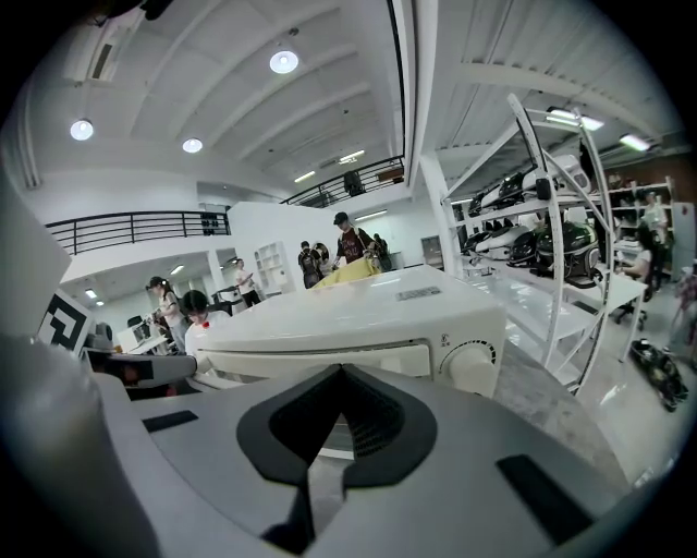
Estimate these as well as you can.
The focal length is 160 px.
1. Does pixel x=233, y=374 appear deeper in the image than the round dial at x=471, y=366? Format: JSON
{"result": true}
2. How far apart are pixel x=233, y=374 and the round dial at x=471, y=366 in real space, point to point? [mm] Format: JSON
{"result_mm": 273}
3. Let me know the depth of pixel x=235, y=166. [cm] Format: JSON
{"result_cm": 417.6}
